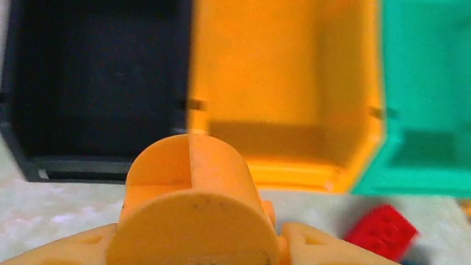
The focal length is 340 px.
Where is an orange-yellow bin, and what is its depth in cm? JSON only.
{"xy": [284, 62], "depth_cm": 29.2}
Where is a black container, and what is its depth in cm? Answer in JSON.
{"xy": [95, 73], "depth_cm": 28.7}
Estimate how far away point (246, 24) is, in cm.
29.4
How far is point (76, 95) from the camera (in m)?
0.284
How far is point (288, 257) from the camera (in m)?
0.071
